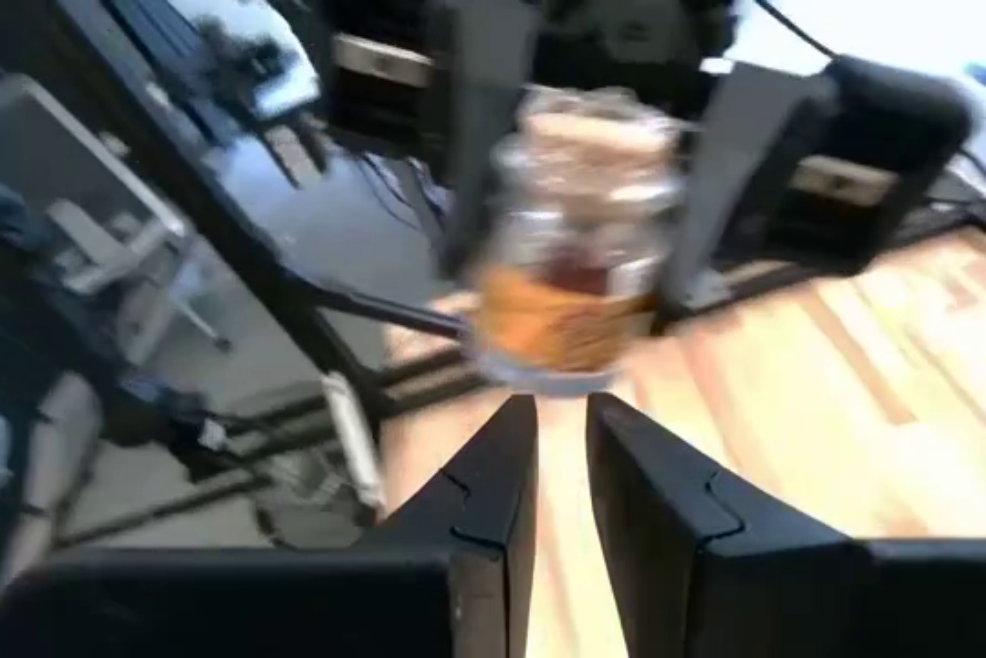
[request] Report the distance the jar @ (565, 275) lies ahead of the fingertips along the gripper's heading. (Unit: m) Roughly is fine.
[reply] 0.02 metres
[request] According to the camera on the gripper, do we move up or down to point at the jar @ (565, 275)?
A) up
B) down
[reply] A
